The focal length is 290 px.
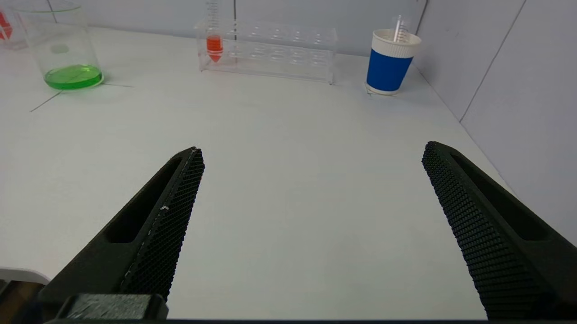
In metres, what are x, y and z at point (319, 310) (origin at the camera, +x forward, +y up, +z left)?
(0.212, -0.105, -0.021)

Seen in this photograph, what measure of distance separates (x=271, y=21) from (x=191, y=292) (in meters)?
0.588

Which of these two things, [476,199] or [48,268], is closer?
[476,199]

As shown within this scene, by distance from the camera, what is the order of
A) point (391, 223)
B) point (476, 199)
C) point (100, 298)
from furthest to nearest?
point (391, 223) → point (476, 199) → point (100, 298)

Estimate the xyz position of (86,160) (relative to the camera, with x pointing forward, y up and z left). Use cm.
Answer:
(31.2, 0.5, 21.9)

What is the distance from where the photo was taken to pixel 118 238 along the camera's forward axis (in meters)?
0.081

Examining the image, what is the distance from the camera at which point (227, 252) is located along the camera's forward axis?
243mm

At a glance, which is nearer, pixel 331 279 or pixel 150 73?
pixel 331 279

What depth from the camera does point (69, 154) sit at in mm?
317

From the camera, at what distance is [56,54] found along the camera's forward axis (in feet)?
1.280

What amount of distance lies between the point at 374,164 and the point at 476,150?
161 millimetres

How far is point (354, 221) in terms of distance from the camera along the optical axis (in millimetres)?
281

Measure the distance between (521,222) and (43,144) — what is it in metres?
0.422

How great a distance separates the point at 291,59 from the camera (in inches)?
22.43

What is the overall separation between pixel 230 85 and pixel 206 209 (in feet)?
0.875

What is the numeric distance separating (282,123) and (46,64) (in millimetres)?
330

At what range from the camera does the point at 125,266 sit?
0.070m

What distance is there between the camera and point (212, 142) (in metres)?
0.358

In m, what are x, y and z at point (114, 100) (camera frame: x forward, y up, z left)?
(0.414, 0.093, 0.251)

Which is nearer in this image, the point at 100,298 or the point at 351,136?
the point at 100,298

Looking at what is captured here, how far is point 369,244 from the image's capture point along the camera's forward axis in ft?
0.860

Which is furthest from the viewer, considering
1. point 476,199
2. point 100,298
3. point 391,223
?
point 391,223

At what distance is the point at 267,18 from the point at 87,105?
404 mm
